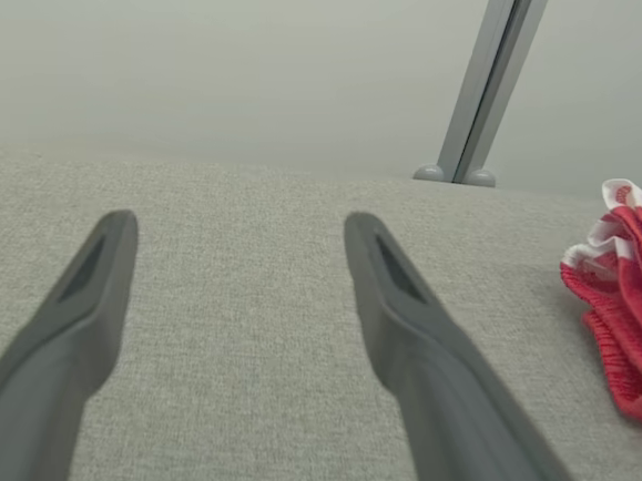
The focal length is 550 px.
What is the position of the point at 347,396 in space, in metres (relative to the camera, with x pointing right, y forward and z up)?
(0.010, 0.235, -0.064)

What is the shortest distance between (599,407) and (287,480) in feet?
0.47

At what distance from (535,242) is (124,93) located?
0.52m

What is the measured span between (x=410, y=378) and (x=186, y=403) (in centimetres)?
16.0

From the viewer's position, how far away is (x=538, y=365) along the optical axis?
269mm

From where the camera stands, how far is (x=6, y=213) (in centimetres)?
30.5

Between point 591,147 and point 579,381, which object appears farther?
point 591,147

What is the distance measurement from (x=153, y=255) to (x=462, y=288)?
0.17 metres

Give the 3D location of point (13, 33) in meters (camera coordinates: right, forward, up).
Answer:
(-0.376, 0.605, 0.254)

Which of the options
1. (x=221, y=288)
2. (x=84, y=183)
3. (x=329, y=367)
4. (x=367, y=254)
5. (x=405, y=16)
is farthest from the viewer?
(x=405, y=16)

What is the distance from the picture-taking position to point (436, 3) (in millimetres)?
618

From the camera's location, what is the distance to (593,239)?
28.3cm

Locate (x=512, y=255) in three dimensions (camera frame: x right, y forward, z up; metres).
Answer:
(0.116, 0.351, -0.008)

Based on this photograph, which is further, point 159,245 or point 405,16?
point 405,16

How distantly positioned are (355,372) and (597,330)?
0.12 m

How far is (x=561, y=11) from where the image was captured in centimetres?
64.1

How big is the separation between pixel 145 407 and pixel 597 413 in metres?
0.19

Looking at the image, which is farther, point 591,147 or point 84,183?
point 591,147

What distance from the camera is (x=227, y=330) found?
25.4 centimetres

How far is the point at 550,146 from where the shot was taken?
2.446ft

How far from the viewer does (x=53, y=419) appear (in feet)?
0.22

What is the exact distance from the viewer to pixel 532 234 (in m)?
0.38

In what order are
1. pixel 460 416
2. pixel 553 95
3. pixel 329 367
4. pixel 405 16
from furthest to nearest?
pixel 553 95, pixel 405 16, pixel 329 367, pixel 460 416
